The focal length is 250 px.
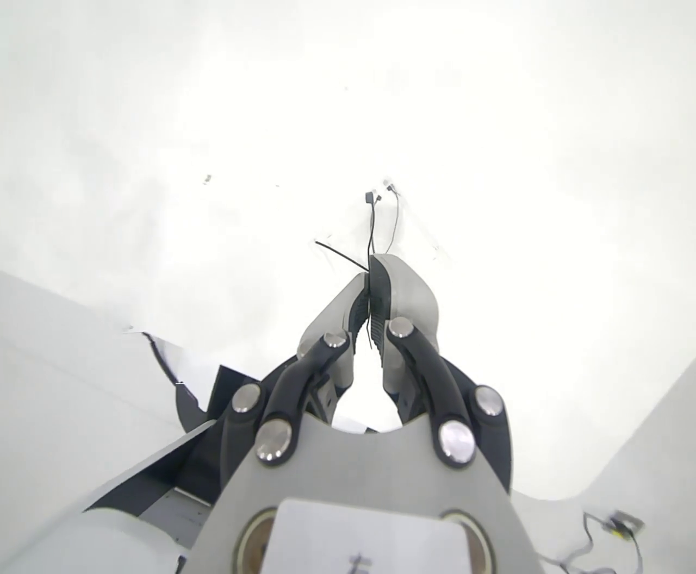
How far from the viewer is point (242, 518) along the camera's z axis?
0.151ft

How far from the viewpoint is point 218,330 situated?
29.6cm

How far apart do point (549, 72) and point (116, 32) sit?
40.1 cm

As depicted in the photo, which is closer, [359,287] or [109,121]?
[359,287]

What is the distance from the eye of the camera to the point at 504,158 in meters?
0.216

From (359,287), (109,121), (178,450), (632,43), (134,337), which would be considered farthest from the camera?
(134,337)

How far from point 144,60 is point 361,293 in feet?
1.082

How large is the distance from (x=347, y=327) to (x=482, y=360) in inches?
8.99

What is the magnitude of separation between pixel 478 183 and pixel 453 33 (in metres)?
0.122

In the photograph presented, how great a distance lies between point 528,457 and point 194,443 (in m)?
0.681

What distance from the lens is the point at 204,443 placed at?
587 millimetres

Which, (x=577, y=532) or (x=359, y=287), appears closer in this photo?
(x=359, y=287)

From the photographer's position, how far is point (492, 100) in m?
0.207

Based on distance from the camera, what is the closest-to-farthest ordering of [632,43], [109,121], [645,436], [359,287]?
1. [359,287]
2. [632,43]
3. [109,121]
4. [645,436]

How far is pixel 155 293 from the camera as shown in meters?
0.295

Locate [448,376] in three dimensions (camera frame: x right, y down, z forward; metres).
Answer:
(0.024, 0.032, 0.072)

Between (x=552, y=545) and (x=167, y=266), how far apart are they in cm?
185.3

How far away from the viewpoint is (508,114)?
0.208 meters

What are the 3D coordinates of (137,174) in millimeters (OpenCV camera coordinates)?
(-252, -102, 264)

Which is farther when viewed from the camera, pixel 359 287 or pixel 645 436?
pixel 645 436

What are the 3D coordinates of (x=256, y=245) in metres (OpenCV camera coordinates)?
(-0.124, -0.025, 0.266)

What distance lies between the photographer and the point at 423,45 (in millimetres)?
205

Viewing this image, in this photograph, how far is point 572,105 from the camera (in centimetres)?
20.1
